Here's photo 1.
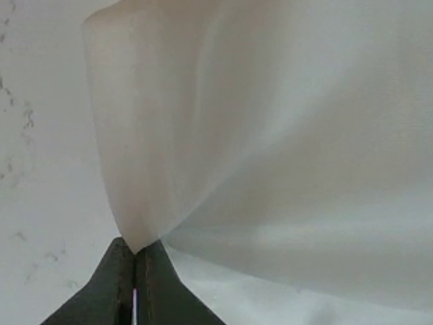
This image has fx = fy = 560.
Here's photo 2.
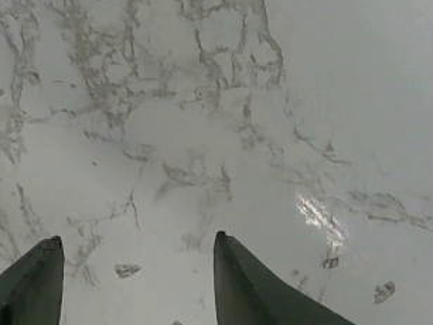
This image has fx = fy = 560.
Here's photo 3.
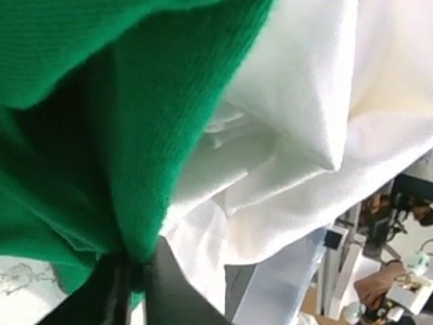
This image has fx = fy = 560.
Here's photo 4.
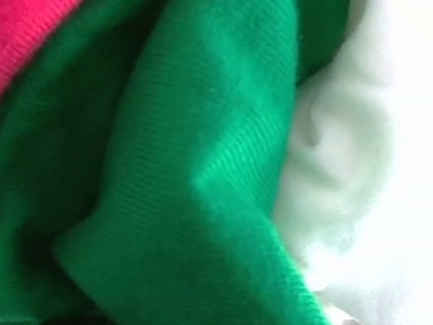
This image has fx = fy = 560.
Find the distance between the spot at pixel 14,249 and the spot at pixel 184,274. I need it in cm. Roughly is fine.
3 cm
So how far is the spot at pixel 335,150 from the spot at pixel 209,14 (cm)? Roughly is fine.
4 cm
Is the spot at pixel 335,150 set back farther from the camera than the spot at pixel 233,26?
yep
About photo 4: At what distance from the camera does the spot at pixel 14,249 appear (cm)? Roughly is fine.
9 cm
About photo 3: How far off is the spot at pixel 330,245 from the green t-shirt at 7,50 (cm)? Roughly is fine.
91 cm
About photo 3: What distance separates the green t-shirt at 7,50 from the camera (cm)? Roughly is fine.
7 cm
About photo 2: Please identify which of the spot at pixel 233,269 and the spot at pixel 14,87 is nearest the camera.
the spot at pixel 233,269
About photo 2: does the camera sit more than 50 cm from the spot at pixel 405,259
nope
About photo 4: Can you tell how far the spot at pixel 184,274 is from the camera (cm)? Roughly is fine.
8 cm
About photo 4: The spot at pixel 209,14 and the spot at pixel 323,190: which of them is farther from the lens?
the spot at pixel 323,190
